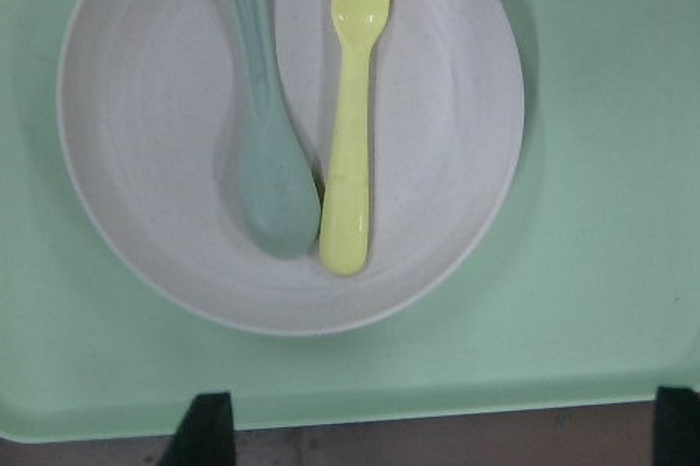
The plate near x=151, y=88 is located 20.8 cm from the end effector's fingertips.
